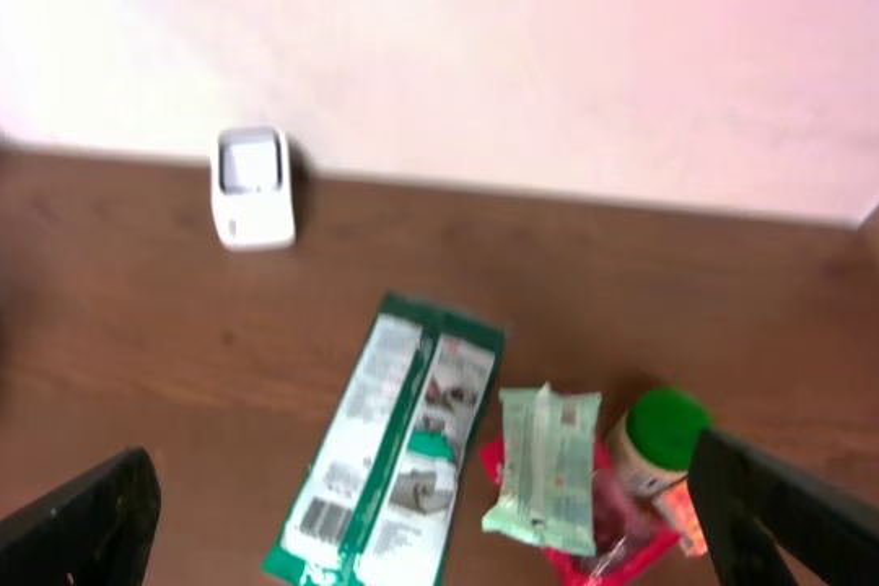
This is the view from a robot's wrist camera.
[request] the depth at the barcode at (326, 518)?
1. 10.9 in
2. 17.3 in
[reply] 2
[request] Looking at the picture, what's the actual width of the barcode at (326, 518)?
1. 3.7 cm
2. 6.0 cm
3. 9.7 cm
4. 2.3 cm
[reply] 1
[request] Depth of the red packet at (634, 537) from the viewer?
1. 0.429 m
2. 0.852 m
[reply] 1
